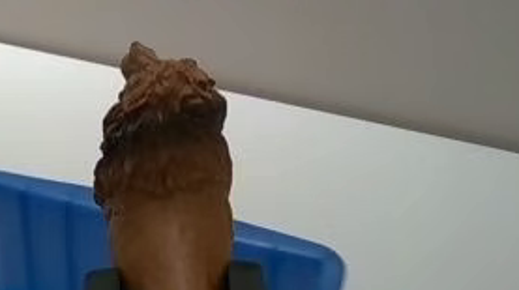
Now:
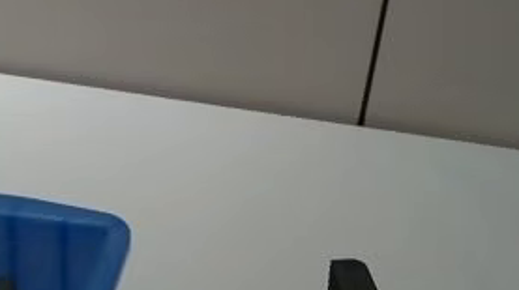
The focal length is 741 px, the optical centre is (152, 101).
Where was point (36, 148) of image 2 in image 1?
hidden
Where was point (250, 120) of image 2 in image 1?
[446, 150]
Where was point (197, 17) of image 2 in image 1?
[396, 39]
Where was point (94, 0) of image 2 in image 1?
[288, 17]
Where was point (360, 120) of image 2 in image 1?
out of view
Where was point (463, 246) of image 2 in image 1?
out of view
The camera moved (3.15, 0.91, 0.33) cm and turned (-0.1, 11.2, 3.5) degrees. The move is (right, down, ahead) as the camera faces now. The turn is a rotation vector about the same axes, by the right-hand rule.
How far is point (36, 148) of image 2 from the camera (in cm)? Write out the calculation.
Same point in image 1: hidden, so can't triangulate
Depth ≈ 48.7 cm
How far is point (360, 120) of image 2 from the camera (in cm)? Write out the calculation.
Same point in image 1: out of view, so can't triangulate
Depth ≈ 53.7 cm
